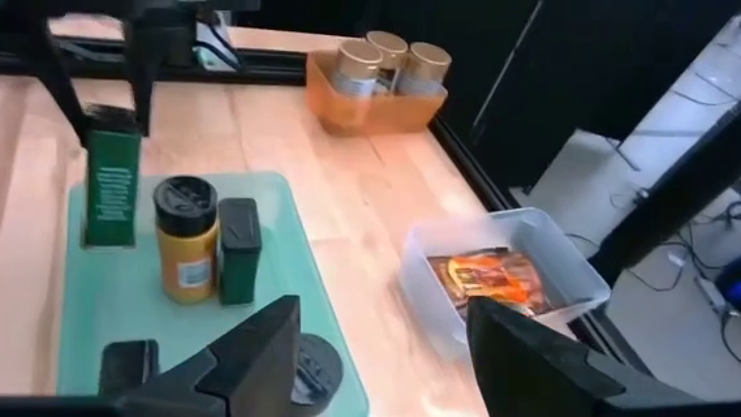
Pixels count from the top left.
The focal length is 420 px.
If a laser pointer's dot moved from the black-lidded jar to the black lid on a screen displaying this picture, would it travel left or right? left
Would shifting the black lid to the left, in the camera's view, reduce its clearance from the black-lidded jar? no
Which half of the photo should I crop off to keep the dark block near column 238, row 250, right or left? right
